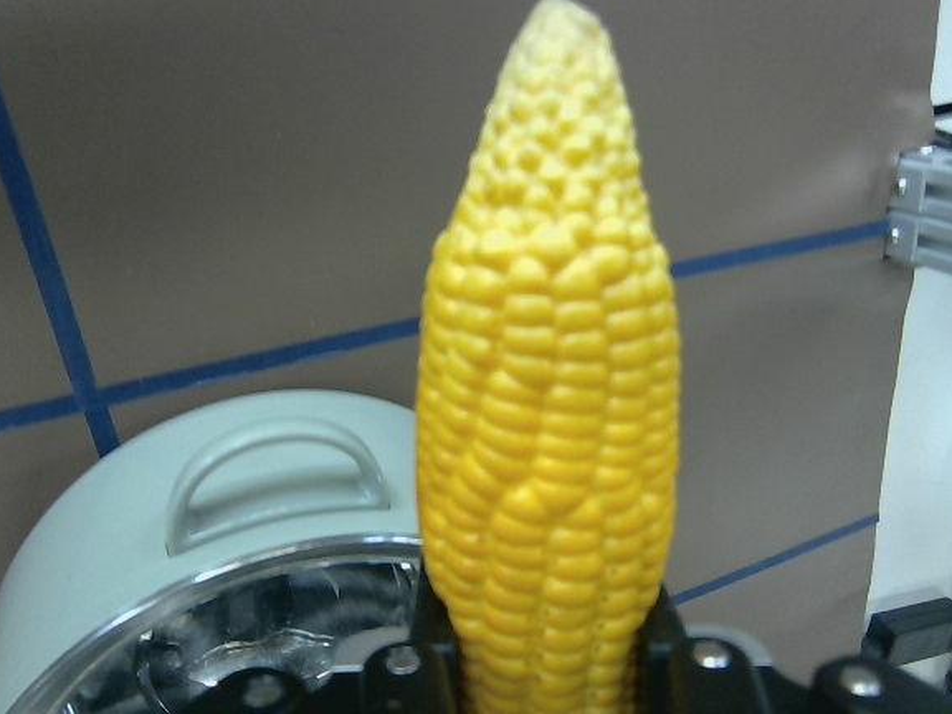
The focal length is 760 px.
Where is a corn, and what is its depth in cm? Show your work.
Position in the image: (551, 382)
Opposite edges: (420, 354), (678, 354)
Apparent size = 678 - 420 = 258 px
Real size ≈ 3.7 cm
Depth = focal length × real size / apparent size = 760 × 3.7 / 258 = 10.9 cm
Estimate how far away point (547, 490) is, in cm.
10.7
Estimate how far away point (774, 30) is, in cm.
39.6
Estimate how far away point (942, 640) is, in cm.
72.1
